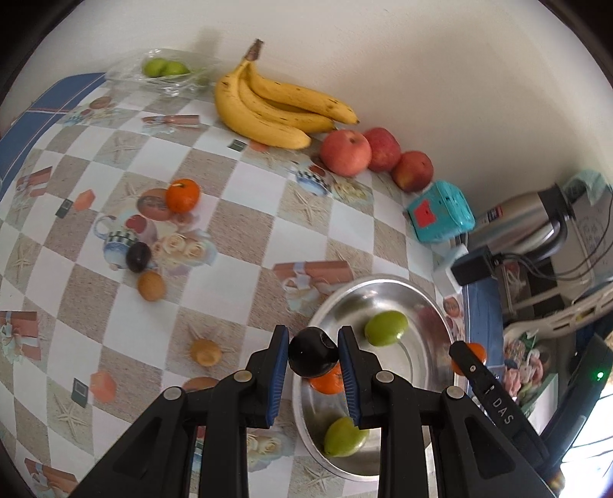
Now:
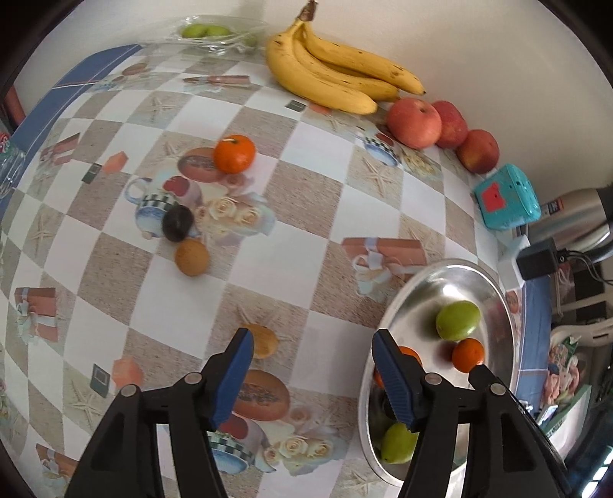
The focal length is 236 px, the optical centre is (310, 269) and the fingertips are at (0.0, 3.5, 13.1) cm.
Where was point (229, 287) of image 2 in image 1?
[181, 309]
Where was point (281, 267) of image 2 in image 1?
[222, 291]
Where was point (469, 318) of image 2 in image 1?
[396, 326]
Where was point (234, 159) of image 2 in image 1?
[182, 201]
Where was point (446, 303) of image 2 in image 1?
[374, 313]
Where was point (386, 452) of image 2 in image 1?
[328, 446]
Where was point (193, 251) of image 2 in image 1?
[151, 280]
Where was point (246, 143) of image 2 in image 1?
[191, 187]
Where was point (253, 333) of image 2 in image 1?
[200, 345]
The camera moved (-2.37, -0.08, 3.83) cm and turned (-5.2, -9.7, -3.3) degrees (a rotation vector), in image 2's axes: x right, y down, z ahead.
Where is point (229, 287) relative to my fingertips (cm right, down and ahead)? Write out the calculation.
Same point in image 1: (181, 309)
Lens distortion: too large to triangulate
Depth ≈ 16.5 cm
Right of the camera ≈ -6.0 cm
Down from the camera ≈ 1.3 cm
From the fingertips = (right, down, depth) - fingertips = (-6.0, 1.3, 16.5) - (0.0, 3.5, 13.1) = (-6.0, -2.2, 3.4) cm
Is that point where the fingertips would close? no
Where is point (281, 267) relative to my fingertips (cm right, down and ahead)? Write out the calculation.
Same point in image 1: (222, 291)
Lens distortion: too large to triangulate
Depth ≈ 17.9 cm
Right of the camera = (x - centre x) * depth / focal length = (281 - 310) * 17.9 / 236 = -2.2 cm
Down from the camera = (y - centre y) * depth / focal length = (267 - 269) * 17.9 / 236 = -0.2 cm
From the fingertips = (right, down, depth) - fingertips = (-2.2, -0.2, 17.9) - (0.0, 3.5, 13.1) = (-2.2, -3.7, 4.8) cm
Is that point where the fingertips would close? no
